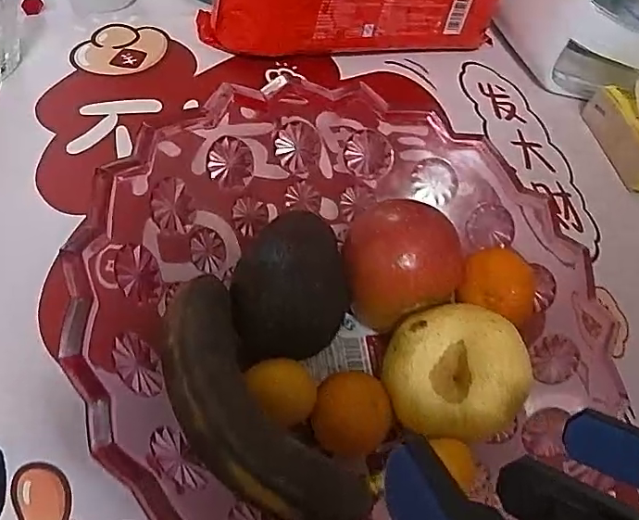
farther object (the surface at [540, 120] | the surface at [369, 16])	the surface at [540, 120]
farther object (the surface at [452, 288] | the surface at [527, 89])	the surface at [527, 89]
farther object (the surface at [508, 394] | the surface at [63, 152])	the surface at [63, 152]
the surface at [467, 196] depth from viewpoint	33.0 centimetres
distance between the surface at [527, 89] and the surface at [369, 16]	19.7 centimetres
straight-line distance the surface at [63, 152] to the surface at [540, 120]	41.5 centimetres
